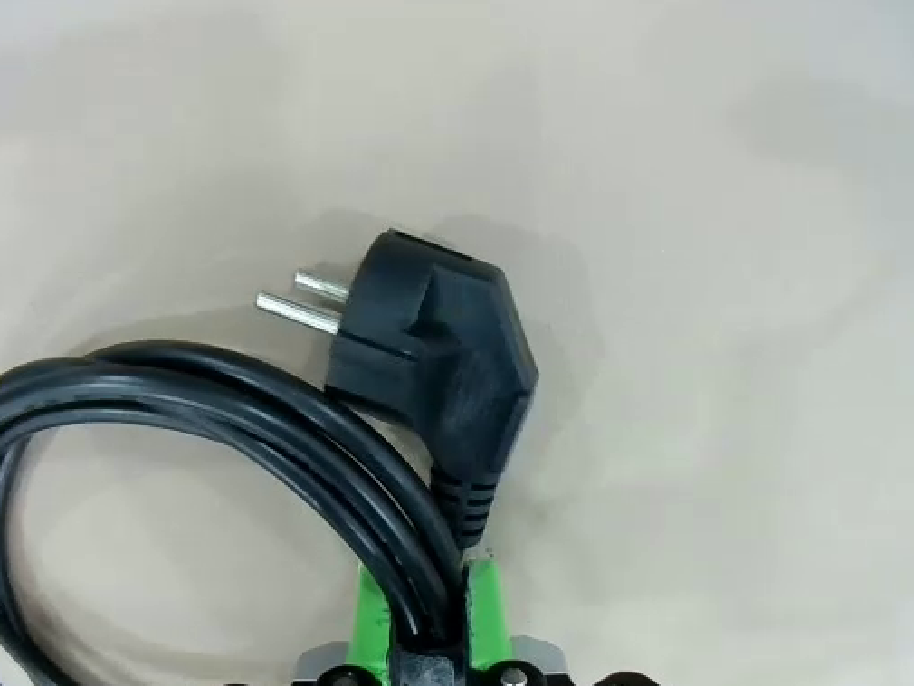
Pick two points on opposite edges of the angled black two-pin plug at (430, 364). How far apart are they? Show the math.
True size: about 3.4 cm
Edges: (372, 415), (511, 295)
Size in pixels = sqrt((511 - 372)^2 + (415 - 295)^2) = 184 px
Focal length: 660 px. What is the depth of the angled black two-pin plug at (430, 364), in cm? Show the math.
Distance = focal length * true size / size in pixels = 660 * 3.4 / 184 = 12.2 cm
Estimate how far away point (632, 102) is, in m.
0.127
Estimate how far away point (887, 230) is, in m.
0.136
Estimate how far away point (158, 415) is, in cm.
12.4
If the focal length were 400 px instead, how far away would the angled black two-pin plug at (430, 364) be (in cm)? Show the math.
Distance = focal length * true size / size in pixels = 400 * 3.4 / 184 = 7.4 cm
